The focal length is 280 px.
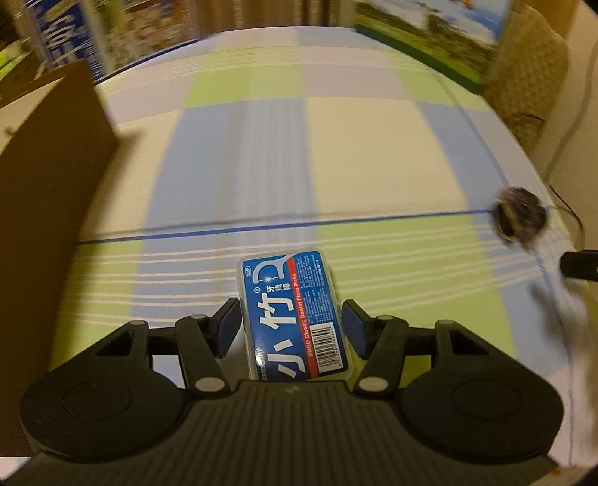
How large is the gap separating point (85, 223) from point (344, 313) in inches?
9.46

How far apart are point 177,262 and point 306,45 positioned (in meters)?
0.39

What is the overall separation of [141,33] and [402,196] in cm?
47.6

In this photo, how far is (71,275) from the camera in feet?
0.61

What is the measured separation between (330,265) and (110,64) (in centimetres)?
48.4

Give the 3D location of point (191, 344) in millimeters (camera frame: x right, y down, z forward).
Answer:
(-32, 34, 79)

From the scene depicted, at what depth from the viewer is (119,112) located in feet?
0.97

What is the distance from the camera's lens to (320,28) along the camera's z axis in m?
0.42

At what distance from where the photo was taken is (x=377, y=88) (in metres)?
0.31

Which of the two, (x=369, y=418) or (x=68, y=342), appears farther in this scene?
(x=68, y=342)

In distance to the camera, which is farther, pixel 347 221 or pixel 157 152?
pixel 157 152

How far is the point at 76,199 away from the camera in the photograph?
0.20 m

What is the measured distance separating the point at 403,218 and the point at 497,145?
204 millimetres

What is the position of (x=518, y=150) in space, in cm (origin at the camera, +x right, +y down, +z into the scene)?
(30.3, -11.6, 26.7)

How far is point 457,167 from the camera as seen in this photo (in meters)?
0.24

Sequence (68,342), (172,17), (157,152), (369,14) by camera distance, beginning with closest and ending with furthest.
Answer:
(68,342)
(157,152)
(172,17)
(369,14)

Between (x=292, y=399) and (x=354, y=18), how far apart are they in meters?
0.57

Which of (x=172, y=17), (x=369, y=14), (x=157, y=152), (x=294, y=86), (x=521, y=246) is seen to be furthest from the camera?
(x=369, y=14)

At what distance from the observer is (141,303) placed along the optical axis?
0.18 metres

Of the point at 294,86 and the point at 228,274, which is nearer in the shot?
the point at 228,274

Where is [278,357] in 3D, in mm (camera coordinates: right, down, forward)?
(-6, 53, 115)

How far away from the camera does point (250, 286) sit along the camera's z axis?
13.1 centimetres

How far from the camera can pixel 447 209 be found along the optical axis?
219mm
